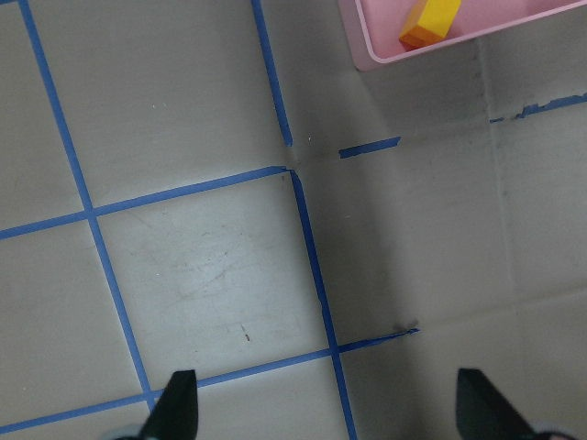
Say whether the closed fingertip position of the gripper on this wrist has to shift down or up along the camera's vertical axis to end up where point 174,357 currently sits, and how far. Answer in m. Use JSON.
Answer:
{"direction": "down", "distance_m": 0.112}

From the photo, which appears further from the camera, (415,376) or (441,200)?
(415,376)

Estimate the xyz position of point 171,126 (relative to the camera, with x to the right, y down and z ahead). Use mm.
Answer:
(-141, -109, 482)

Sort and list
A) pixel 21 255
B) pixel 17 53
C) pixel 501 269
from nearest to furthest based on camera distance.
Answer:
pixel 17 53 → pixel 21 255 → pixel 501 269

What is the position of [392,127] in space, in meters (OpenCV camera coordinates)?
(0.113, -0.110, 0.498)

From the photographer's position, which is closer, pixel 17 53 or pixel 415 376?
pixel 17 53

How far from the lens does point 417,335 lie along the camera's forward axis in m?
0.548

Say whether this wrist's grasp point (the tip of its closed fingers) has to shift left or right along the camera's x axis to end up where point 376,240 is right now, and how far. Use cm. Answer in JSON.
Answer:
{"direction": "right", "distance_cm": 8.6}

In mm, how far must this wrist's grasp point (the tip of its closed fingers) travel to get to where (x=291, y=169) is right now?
360

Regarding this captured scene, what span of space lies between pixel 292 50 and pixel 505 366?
485 mm

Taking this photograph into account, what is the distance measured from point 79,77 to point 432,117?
0.401m

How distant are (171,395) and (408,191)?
1.422ft

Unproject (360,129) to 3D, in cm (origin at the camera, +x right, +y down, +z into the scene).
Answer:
(7.6, -10.8, 49.6)

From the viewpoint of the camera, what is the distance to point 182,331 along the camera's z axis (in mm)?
527

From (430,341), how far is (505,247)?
15.2 cm

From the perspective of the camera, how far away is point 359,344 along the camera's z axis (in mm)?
545

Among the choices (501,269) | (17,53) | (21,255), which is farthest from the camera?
(501,269)

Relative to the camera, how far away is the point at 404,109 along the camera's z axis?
0.495 meters

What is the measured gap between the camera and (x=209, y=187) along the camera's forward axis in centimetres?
49.7

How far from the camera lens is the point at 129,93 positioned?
0.473m

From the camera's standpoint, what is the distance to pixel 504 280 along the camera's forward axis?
542 millimetres

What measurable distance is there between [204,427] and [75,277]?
252 mm

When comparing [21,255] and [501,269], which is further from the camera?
[501,269]

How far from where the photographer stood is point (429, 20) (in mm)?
416

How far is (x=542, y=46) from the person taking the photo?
49.2 cm

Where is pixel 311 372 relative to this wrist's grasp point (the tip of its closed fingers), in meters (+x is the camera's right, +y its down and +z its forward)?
(0.007, 0.137, 0.388)

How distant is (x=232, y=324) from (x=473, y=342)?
31.3cm
